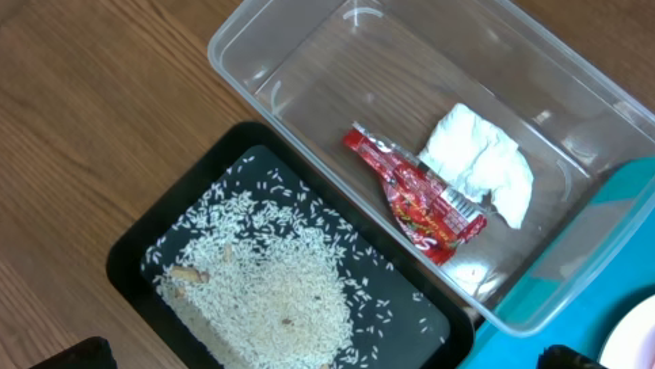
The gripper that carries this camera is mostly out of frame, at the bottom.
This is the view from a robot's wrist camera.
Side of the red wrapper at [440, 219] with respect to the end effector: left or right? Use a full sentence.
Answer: With the gripper as reference, the red wrapper sits to the right.
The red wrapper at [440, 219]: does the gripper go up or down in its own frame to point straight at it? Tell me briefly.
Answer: Shift down.
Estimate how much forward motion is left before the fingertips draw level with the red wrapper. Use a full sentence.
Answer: The red wrapper lies ahead of the gripper tips, along the gripper axis, by 24.8cm.
